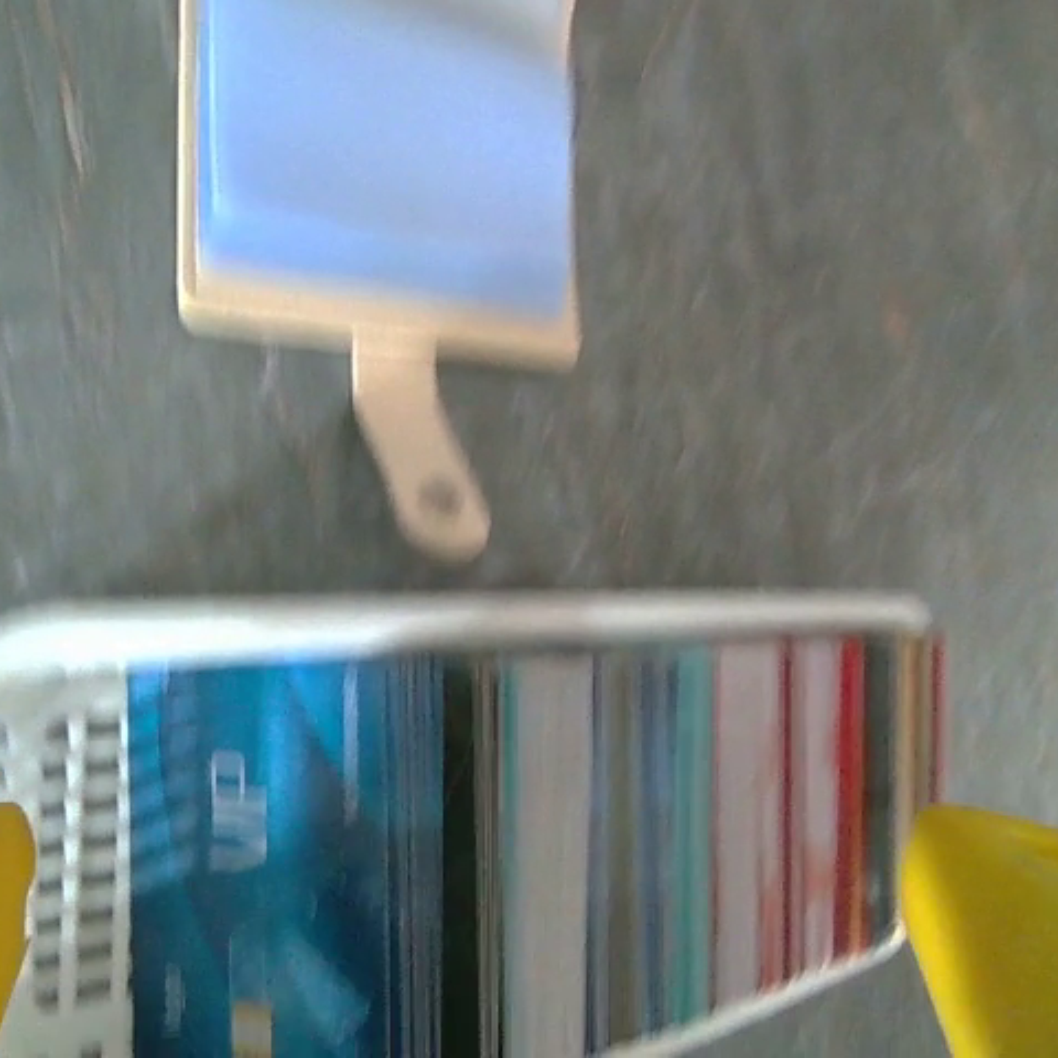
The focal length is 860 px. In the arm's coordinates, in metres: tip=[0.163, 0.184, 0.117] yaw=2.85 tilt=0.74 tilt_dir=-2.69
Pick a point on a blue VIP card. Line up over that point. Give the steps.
Blue VIP card: at (281, 781)
Where the gripper would land: (223, 713)
Error right in the picture ≈ 0.009 m
Error up in the picture ≈ -0.013 m
Picture right, in the arm's axes = (cos(yaw), sin(yaw)) = (cos(2.85), sin(2.85)) = (-0.958, 0.287)
Picture up, in the arm's axes = (-sin(yaw), cos(yaw)) = (-0.287, -0.958)
Move = error right · picture right + error up · picture up = 0.009 · (-0.958, 0.287) + (-0.013) · (-0.287, -0.958) = (-0.005, 0.015) m
Goal = tip + move = (0.163, 0.184) + (-0.005, 0.015) = (0.158, 0.199) m
Length of the move = √((-0.005)² + 0.015²) = 0.016 m
Lined up before the move (within 0.02 m)? 0.016 < 0.02, so yes
